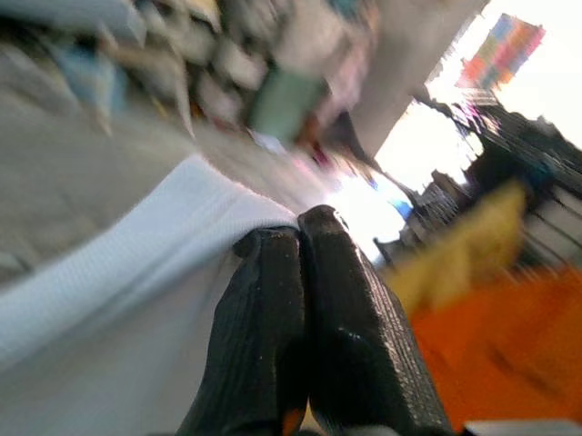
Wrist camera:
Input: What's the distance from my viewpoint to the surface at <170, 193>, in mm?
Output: 92 millimetres.
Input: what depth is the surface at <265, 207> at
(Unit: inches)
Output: 3.3 inches.
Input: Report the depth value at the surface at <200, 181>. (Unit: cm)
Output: 9.3 centimetres.
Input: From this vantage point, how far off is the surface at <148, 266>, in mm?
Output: 79 millimetres.
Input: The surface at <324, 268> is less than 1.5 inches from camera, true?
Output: No.
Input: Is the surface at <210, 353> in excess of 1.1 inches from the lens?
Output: Yes.
